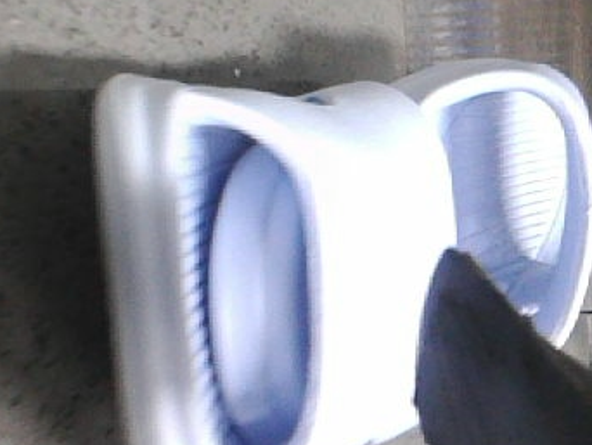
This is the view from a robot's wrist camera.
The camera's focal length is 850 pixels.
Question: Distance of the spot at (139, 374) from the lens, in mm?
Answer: About 161 millimetres.

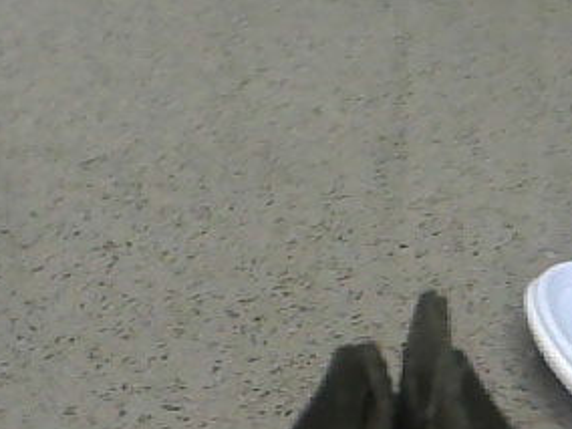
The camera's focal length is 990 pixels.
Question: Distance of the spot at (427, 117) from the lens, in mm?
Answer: About 505 millimetres.

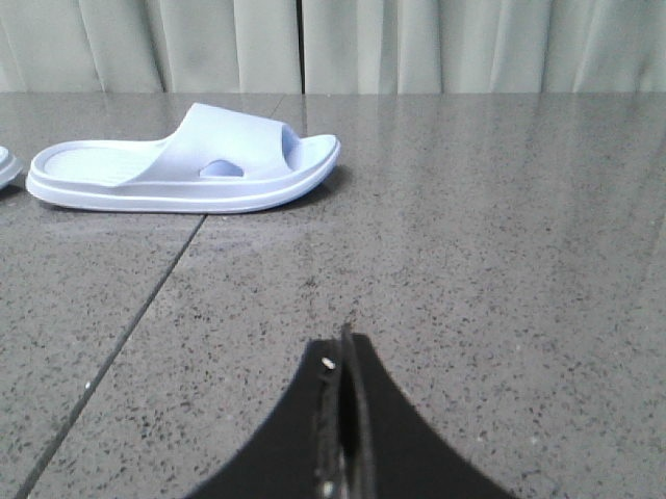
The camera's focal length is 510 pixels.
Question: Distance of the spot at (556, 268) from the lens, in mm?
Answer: About 300 millimetres.

